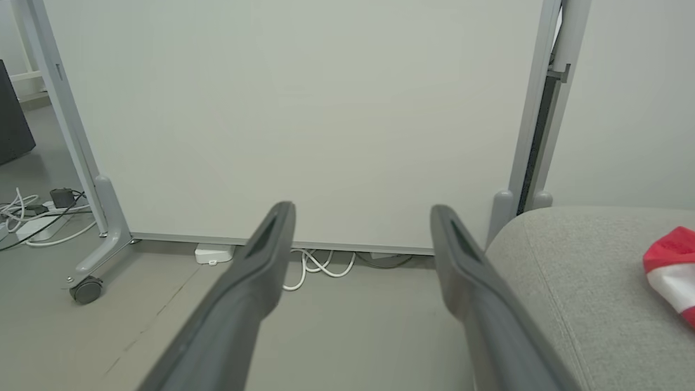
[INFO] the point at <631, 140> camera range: 629 millimeters.
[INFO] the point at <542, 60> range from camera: 597 millimeters.
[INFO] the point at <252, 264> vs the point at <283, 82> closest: The point at <252, 264>.
